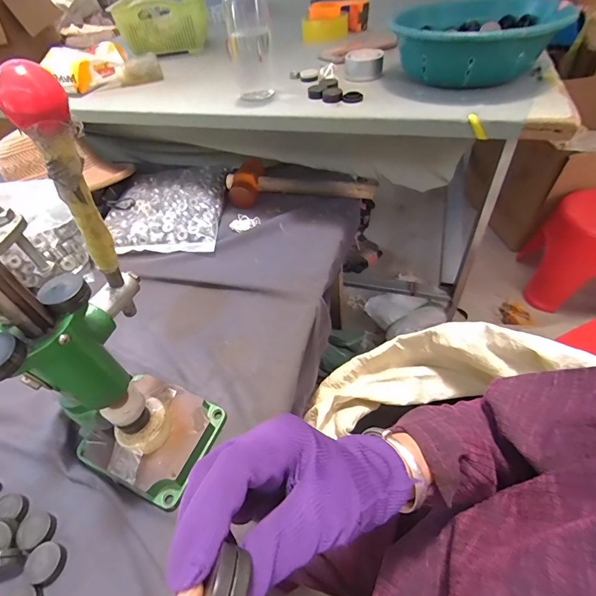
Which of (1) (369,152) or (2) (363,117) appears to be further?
(1) (369,152)

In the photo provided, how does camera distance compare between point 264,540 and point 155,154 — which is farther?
point 155,154

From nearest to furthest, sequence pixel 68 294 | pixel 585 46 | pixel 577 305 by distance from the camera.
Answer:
pixel 68 294 → pixel 577 305 → pixel 585 46

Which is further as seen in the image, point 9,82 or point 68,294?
point 68,294

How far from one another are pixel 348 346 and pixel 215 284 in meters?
0.554

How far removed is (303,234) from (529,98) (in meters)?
0.399

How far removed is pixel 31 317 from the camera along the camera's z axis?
0.237m

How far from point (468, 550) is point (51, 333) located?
1.136ft

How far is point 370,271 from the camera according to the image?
1.292 m

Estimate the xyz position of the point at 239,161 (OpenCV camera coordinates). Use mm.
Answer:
(-139, -319, 810)

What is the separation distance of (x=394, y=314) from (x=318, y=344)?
1.739 ft

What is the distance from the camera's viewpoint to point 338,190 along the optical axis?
70.2 centimetres

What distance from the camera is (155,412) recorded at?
38.5cm

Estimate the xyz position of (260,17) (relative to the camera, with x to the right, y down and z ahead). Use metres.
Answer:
(-0.062, -0.453, 0.560)

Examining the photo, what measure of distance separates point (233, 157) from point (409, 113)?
0.430 m

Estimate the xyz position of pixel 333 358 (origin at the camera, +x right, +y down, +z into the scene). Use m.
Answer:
(0.097, 0.171, 0.993)

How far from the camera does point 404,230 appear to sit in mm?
1423

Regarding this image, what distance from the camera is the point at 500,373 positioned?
23.40 inches

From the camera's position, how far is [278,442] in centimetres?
18.4

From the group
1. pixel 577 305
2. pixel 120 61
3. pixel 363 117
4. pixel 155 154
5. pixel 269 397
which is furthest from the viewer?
pixel 577 305

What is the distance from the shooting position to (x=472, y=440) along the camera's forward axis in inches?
11.07

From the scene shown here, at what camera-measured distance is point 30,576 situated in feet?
1.079

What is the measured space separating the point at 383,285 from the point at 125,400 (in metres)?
0.793
